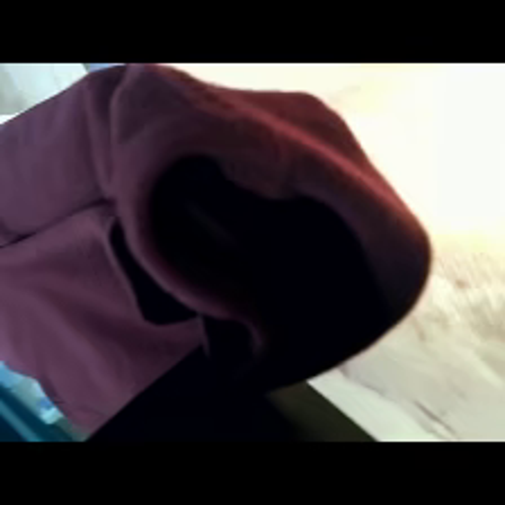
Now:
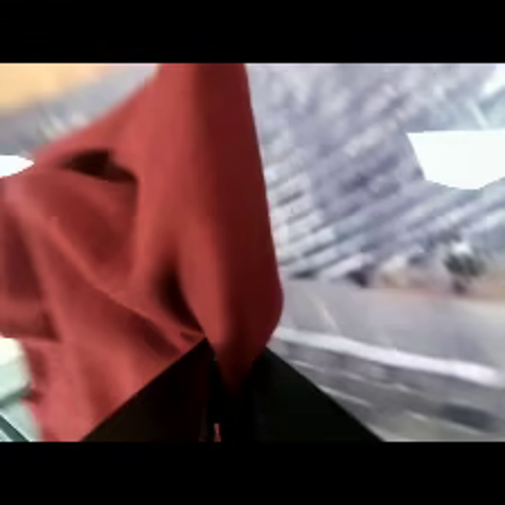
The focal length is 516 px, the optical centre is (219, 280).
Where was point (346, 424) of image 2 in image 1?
on the gripper
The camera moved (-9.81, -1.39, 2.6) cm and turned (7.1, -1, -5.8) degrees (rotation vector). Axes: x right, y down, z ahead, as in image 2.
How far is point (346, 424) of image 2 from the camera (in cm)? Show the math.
In image 1: it moves with the camera, so can't triangulate
Depth by eye ≈ 10.6 cm
